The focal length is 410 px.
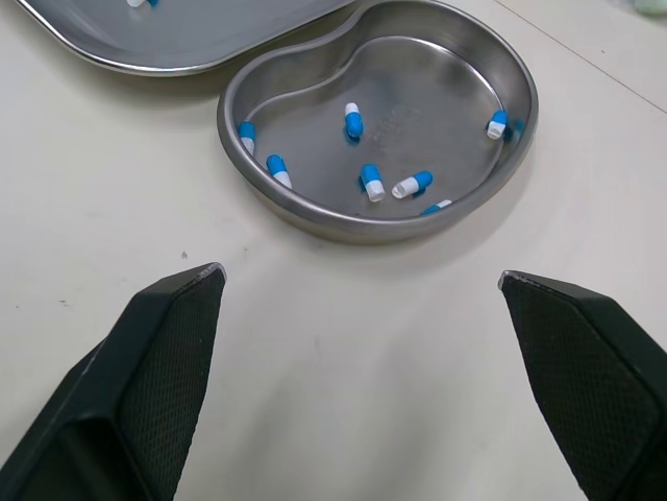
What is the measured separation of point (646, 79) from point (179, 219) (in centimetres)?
34.4

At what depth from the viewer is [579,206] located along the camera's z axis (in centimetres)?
21.3

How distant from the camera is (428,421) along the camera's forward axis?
14.1 centimetres

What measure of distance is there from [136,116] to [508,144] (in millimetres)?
183

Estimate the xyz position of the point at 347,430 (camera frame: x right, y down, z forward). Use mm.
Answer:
(4, 59, 136)

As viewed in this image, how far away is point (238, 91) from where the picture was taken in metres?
0.173

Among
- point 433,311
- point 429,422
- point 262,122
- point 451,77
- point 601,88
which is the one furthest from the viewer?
point 601,88

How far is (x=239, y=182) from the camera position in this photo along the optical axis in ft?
0.583

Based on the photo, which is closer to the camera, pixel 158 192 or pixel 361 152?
pixel 158 192

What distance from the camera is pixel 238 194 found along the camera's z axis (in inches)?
6.86

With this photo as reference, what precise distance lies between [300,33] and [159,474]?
200 millimetres

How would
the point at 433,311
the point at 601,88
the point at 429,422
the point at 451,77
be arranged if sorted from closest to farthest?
the point at 429,422 < the point at 433,311 < the point at 451,77 < the point at 601,88

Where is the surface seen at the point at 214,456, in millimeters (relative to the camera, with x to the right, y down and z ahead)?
(-37, 62, 124)

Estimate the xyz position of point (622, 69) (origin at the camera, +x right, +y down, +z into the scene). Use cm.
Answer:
(21.4, -13.6, 30.1)

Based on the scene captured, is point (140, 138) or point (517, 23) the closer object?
point (140, 138)

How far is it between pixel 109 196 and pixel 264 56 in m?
0.090

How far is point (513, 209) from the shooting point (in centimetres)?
20.1

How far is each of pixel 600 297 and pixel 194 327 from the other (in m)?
0.078

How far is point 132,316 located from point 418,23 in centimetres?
24.0

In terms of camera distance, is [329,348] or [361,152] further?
[361,152]

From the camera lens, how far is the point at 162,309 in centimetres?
6.9

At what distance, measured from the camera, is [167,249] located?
155 mm

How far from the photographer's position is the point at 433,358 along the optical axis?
0.153 meters
